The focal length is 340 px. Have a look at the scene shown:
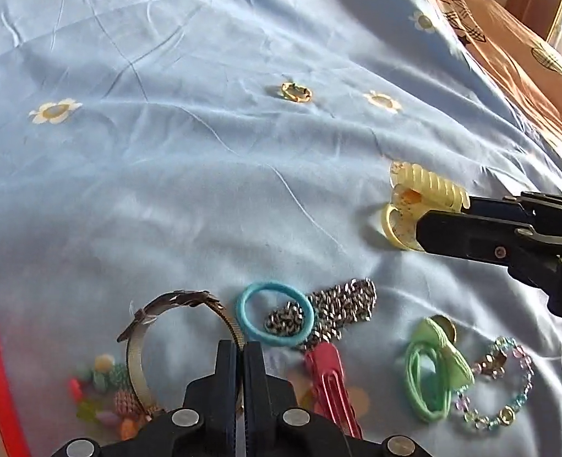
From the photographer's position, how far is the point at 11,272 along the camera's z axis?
0.15m

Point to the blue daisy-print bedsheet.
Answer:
(88,189)

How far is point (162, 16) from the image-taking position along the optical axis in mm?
319

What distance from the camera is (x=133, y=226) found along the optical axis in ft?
0.60

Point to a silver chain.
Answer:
(341, 305)

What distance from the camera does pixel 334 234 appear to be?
214 mm

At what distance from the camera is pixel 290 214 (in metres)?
0.21

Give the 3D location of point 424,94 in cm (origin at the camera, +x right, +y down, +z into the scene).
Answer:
(22.1, -20.5, 45.6)

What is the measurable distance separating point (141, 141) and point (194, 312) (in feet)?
0.46

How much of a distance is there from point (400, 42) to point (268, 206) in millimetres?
460

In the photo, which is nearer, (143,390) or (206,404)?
(206,404)

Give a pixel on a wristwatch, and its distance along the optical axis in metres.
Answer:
(137, 343), 0.133 metres

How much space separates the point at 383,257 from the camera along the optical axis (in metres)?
0.21

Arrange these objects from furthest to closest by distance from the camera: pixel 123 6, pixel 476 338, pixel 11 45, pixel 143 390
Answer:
pixel 123 6 > pixel 11 45 > pixel 476 338 > pixel 143 390

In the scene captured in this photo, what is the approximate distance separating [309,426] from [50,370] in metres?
0.13

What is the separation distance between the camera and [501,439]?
136 millimetres

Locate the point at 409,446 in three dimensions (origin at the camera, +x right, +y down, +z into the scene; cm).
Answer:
(3.2, 4.9, 6.4)

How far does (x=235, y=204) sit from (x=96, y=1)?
0.31m

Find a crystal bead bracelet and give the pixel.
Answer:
[501, 387]

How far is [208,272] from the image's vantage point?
0.591ft

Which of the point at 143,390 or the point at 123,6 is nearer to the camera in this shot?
the point at 143,390

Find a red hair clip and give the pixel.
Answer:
[333,387]
